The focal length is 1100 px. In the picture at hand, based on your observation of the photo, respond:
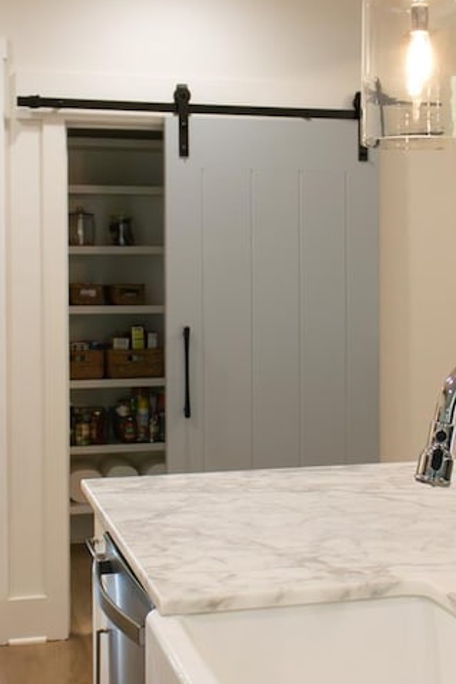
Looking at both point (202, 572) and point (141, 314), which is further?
point (141, 314)

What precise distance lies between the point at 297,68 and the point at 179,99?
1.73 ft

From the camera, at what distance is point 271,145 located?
14.5 ft

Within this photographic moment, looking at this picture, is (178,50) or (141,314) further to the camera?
(141,314)

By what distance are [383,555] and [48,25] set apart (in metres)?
2.88

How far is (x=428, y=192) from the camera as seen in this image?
15.0 ft

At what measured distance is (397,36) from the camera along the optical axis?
2356 millimetres

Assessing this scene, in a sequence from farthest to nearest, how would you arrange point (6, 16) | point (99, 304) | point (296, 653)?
point (99, 304)
point (6, 16)
point (296, 653)

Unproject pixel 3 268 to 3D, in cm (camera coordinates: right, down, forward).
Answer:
(-84, -28, 417)

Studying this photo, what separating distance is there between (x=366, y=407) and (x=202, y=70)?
1.53m

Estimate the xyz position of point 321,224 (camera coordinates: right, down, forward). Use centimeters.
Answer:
(39, -48, 451)

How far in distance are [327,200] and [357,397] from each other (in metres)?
0.83

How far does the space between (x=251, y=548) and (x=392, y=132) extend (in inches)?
38.3

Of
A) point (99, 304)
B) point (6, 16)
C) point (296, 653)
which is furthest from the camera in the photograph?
point (99, 304)

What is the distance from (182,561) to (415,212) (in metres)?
2.89

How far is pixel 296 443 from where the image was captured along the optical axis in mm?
4516

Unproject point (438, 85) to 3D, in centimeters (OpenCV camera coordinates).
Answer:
(46, -56, 239)

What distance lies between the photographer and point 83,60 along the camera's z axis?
166 inches

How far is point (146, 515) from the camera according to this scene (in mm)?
2369

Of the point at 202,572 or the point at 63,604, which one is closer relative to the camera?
the point at 202,572

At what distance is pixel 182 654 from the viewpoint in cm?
159

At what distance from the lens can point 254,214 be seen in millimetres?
4434

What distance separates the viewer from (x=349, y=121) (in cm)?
449
